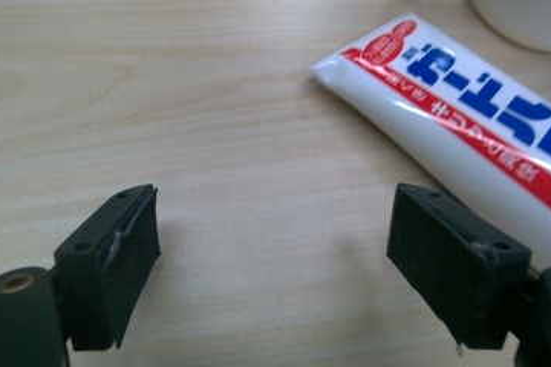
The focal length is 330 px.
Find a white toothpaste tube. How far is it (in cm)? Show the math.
Pixel: (472, 124)
Opposite edges: (432, 173), (513, 80)
Span in pixels = √((513 − 432)² + (173 − 80)²) = 123 px
Physical span ≈ 4.3 cm
Depth = focal length × physical span ÷ span in pixels = 330 × 4.3 ÷ 123 = 11.5 cm
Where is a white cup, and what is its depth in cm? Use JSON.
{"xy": [528, 20], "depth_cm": 14.8}
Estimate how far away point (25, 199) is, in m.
0.116
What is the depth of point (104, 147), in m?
0.125
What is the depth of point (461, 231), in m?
0.070
